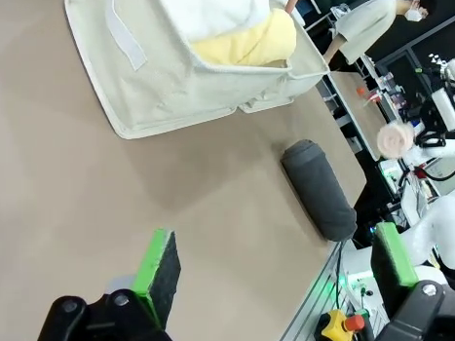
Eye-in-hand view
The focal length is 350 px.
Prompt: How long is the dark grey towel seen at (304,161) in reality?
A. 1.040 m
B. 0.602 m
C. 0.349 m
D. 0.202 m
Response: D.

Prompt: Measured side to side, is the dark grey towel seen at (304,161) larger than 0.1 m?
A. Yes
B. No
Response: B.

Prompt: What is the depth value of the dark grey towel seen at (304,161)?
A. 0.643 m
B. 0.414 m
C. 0.997 m
Response: A.

Prompt: How far off is the yellow towel seen at (267,43) from whoever took this picture?
A. 0.910 m
B. 0.280 m
C. 0.504 m
Response: C.

